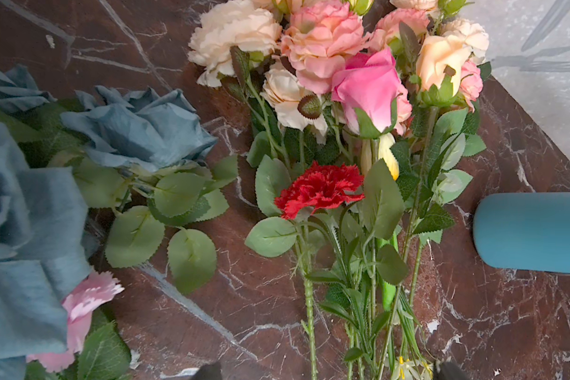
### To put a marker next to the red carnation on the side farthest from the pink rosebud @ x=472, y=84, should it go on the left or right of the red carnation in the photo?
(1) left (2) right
1

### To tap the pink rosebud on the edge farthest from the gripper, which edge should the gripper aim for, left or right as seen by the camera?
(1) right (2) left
1

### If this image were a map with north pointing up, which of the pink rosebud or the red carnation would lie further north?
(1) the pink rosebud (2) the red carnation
1

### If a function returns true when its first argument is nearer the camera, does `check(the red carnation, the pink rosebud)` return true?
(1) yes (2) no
1

